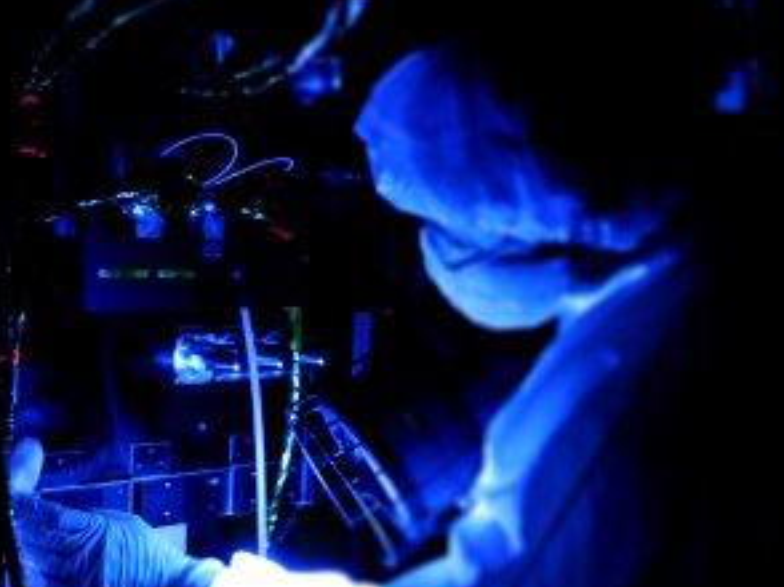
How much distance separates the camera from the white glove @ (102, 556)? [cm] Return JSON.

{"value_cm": 108.1}

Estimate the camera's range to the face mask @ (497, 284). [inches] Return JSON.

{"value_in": 38.3}

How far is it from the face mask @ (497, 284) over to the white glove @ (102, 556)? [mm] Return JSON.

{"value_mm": 432}

